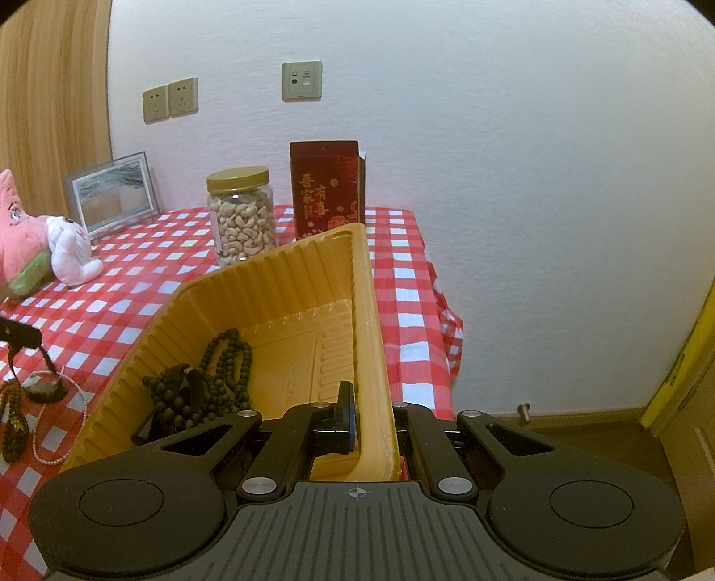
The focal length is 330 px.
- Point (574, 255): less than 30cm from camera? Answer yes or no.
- No
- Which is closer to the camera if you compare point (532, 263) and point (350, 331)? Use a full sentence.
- Depth-wise, of point (532, 263) and point (350, 331), the nearer is point (350, 331).
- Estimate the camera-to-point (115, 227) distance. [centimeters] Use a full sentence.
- From the viewpoint of this photo, point (115, 227) is 61.6cm away.
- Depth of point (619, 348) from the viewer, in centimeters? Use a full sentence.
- The camera sees point (619, 348) at a depth of 86.2cm.
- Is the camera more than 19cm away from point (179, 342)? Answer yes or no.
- Yes
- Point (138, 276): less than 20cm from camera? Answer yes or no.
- No
